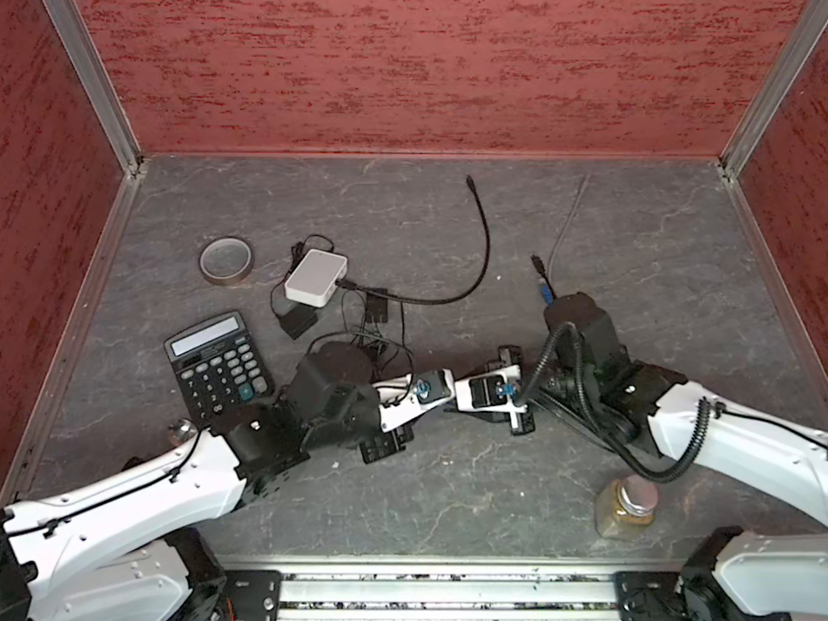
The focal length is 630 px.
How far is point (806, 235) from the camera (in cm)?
106.5
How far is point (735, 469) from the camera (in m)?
0.55
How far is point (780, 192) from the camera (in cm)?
114.3
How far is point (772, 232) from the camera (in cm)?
116.8
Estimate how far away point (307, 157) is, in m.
1.25
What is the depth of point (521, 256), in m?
1.09
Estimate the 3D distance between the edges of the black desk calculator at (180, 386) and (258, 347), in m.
0.12
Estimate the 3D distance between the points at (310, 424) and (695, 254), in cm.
79.2
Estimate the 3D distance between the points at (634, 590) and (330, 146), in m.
0.89
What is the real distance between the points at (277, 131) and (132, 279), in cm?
38.3
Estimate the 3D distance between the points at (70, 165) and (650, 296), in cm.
99.3
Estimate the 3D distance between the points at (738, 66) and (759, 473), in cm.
81.6
